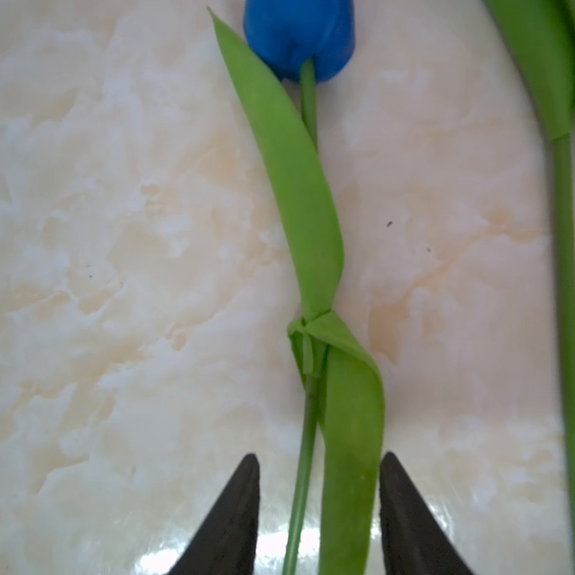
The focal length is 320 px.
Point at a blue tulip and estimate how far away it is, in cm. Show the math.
Pixel: (293, 30)
Edges: (247, 40), (354, 40)
Apparent span = 354 - 247 = 107 px
Real span: about 3.4 cm
Depth = focal length * real span / apparent span = 320 * 3.4 / 107 = 10.2 cm
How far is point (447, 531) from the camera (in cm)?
11.7
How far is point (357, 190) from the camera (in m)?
0.116
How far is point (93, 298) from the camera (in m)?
0.124
